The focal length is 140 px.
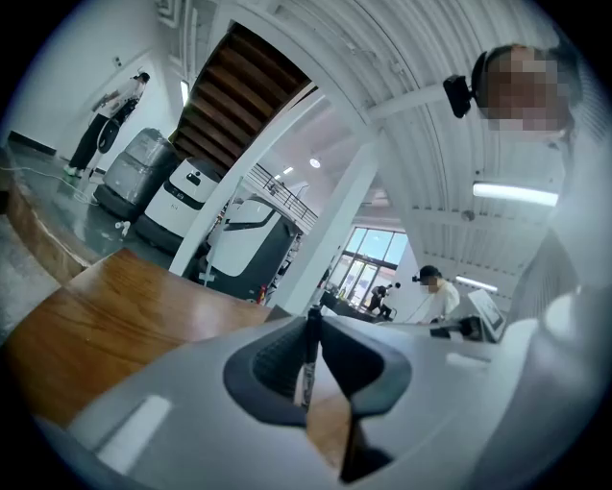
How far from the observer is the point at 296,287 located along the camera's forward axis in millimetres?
1109

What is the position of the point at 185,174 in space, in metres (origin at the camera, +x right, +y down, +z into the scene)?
(-1.260, -0.739, 1.185)

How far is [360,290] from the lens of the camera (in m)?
5.97

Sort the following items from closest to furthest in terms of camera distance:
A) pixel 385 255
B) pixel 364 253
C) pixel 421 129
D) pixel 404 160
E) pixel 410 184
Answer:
pixel 421 129
pixel 404 160
pixel 410 184
pixel 385 255
pixel 364 253

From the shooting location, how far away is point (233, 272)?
48.45 inches

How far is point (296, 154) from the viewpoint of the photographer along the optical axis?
229.90 inches

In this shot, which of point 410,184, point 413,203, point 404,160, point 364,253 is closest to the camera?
point 404,160

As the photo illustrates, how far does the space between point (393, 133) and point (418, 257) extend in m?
3.24

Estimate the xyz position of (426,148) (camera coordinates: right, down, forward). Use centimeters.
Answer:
(144.9, -118.1, 125.1)

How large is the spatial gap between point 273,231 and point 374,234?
664.0cm

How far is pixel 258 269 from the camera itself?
4.406ft

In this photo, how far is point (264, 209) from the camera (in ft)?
4.44

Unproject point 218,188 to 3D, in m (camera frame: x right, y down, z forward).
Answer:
(-0.611, -0.393, 0.893)

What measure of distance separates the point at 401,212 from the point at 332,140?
4.12 m

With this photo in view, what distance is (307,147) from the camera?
5592 mm

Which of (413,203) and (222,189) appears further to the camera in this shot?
(413,203)

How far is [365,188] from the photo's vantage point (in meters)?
1.37

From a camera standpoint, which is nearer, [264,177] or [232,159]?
[232,159]

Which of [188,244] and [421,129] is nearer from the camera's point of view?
[188,244]

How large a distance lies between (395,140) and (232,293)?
100.28 inches

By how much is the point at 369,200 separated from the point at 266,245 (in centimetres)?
622.1

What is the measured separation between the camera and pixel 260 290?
1.35m

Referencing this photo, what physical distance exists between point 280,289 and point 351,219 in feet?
2.98
